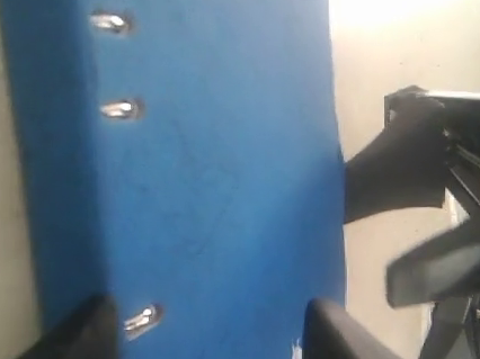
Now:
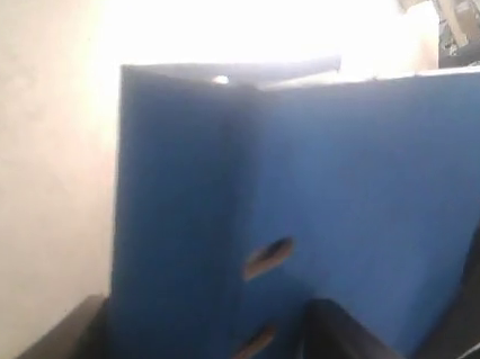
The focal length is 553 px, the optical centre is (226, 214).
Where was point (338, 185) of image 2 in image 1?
out of view
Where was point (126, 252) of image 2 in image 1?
moved
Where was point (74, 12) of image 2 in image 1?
out of view
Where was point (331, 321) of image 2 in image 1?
on the gripper
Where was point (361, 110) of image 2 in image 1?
out of view
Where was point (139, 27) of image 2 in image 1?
out of view
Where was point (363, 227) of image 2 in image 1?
out of view
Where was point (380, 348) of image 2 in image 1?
on the gripper
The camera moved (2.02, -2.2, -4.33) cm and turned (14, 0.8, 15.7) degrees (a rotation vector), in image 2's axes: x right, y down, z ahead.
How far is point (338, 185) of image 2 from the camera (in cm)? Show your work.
In image 1: out of view, so can't triangulate
Estimated depth ≈ 10.6 cm
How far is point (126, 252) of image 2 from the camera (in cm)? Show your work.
In image 1: it moved, so can't triangulate
Estimated depth ≈ 9.3 cm
